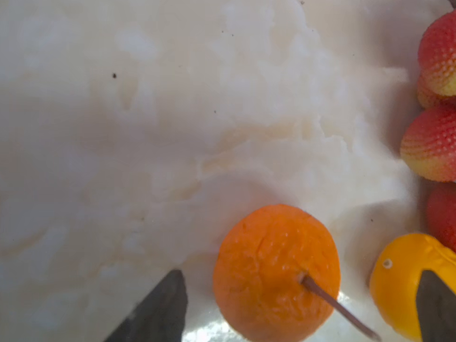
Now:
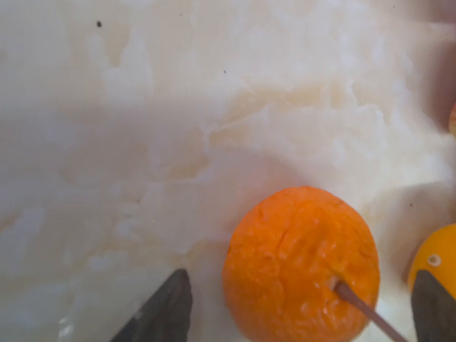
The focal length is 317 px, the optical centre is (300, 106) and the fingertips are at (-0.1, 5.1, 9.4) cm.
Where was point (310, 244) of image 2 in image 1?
[283, 247]
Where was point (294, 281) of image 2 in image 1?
[270, 276]
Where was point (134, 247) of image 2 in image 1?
[139, 258]
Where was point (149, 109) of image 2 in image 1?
[153, 143]
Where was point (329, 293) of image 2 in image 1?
[297, 285]
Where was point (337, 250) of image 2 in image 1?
[304, 252]
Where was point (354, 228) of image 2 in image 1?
[318, 235]
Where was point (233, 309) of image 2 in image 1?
[221, 302]
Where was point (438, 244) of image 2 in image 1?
[391, 250]
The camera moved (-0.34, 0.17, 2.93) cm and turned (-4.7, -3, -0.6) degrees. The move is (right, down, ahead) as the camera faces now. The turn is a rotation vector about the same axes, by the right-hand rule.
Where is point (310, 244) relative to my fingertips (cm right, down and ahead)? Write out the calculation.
Match in image 1: (283, 247)
Lens distortion: small, but non-square pixels can throw off triangulation
Estimated depth ≈ 9.0 cm
Right of the camera ≈ 0.3 cm
Down from the camera ≈ 3.7 cm
Offset = (right, down, depth) − fingertips = (0.3, 3.7, 9.0) − (-0.1, 5.1, 9.4) = (0.4, -1.4, -0.4) cm
Between the fingers? maybe
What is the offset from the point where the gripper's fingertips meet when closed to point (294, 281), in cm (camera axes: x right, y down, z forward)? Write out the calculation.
Match in image 1: (270, 276)
Lens distortion: small, but non-square pixels can throw off triangulation
Estimated depth ≈ 8.6 cm
Right of the camera ≈ -0.2 cm
Down from the camera ≈ 4.5 cm
Offset = (right, down, depth) − fingertips = (-0.2, 4.5, 8.6) − (-0.1, 5.1, 9.4) = (-0.1, -0.6, -0.8) cm
Between the fingers? yes
